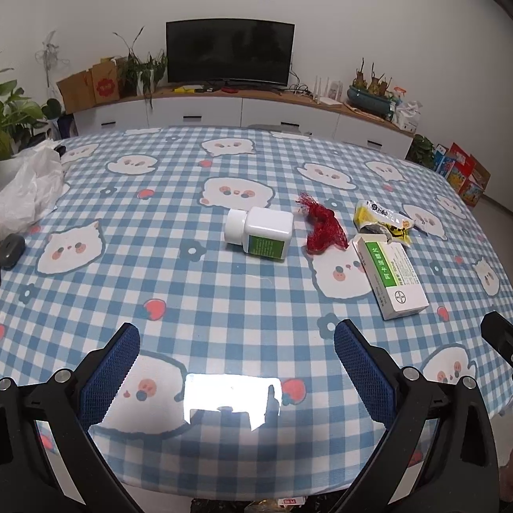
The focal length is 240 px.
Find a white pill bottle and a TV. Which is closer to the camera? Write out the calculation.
White pill bottle: at (263, 232), depth ~ 23.3 cm
TV: at (261, 50), depth ~ 98.7 cm
Compare the depths: 23.3 < 98.7
Closer to the camera: white pill bottle
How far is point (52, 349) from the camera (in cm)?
17.6
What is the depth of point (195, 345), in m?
0.198
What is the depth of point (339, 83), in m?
1.139
